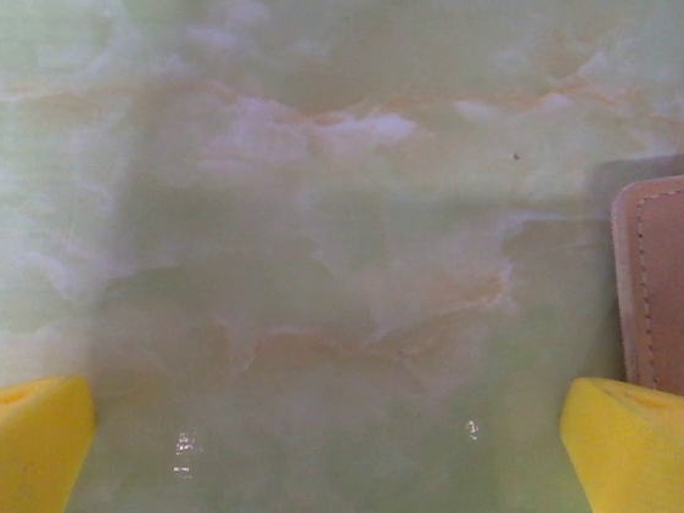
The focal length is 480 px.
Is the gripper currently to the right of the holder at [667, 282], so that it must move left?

No

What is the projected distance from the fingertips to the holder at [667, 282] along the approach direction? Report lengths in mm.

6 millimeters

